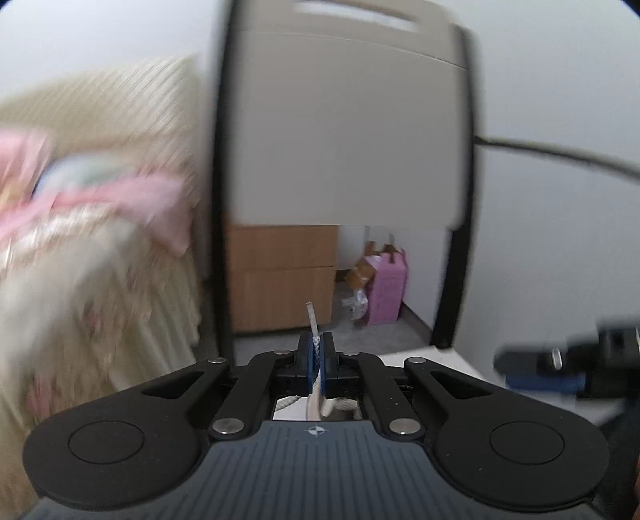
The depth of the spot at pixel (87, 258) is 32.2 cm.
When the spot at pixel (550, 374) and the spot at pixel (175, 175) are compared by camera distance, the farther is the spot at pixel (175, 175).
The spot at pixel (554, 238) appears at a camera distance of 53.1 cm.
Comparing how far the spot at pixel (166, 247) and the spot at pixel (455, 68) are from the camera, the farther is the spot at pixel (166, 247).
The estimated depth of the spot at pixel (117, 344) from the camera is 34.5 cm.
